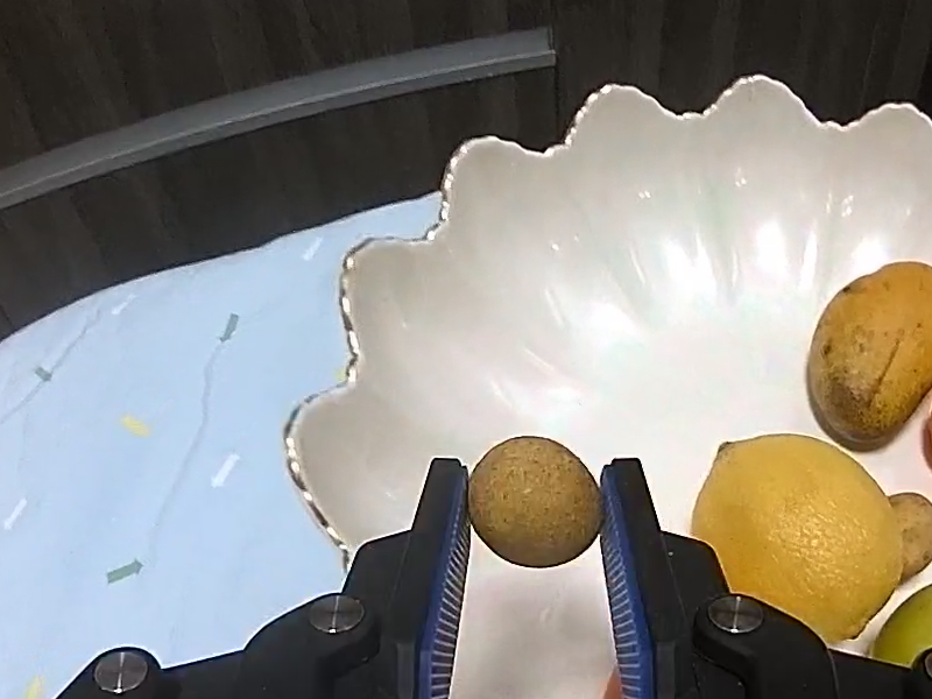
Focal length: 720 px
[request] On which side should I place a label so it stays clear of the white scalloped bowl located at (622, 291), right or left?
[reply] left
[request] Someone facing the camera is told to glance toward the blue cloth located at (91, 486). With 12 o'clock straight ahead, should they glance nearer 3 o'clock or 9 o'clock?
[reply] 3 o'clock
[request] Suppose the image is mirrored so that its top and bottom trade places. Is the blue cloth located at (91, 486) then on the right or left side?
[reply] left
